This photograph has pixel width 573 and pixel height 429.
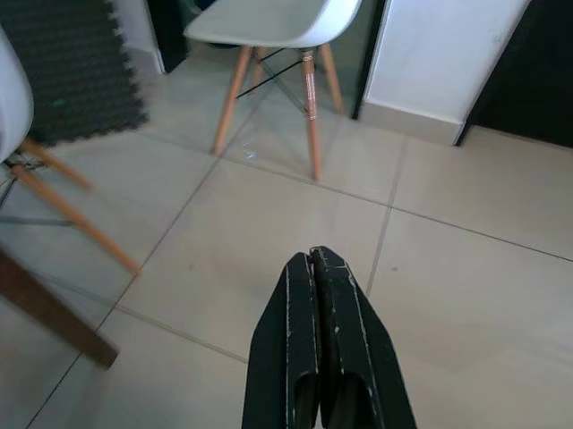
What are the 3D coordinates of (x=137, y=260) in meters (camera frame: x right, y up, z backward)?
(-0.391, -0.122, -0.932)

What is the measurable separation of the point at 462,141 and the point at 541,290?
0.541 metres

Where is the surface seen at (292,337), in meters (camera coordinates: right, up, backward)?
(0.001, -0.024, -0.070)

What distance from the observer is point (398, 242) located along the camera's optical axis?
3.281 feet

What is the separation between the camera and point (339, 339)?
70mm

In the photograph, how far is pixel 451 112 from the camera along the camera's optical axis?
116.3 cm

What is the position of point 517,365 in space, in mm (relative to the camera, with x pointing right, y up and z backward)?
(513, -343, -810)

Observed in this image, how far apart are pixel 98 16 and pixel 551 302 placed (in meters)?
1.482

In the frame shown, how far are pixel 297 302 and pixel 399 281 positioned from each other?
911mm

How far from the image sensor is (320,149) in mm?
1213

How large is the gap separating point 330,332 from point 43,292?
2.103 feet

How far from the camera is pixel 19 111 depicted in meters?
0.576

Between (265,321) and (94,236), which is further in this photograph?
(94,236)

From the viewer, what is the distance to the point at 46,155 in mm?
850

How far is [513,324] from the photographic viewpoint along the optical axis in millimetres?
861

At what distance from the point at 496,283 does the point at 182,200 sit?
876 millimetres

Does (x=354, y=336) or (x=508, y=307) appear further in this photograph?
(x=508, y=307)

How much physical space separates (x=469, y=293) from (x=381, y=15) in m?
0.790

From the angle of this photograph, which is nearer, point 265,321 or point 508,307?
point 265,321

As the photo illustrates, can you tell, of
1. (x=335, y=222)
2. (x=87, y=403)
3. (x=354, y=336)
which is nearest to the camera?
(x=354, y=336)

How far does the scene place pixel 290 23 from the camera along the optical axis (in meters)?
0.875

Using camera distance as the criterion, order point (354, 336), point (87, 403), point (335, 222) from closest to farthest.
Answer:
1. point (354, 336)
2. point (87, 403)
3. point (335, 222)

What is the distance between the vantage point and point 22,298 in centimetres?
54.1
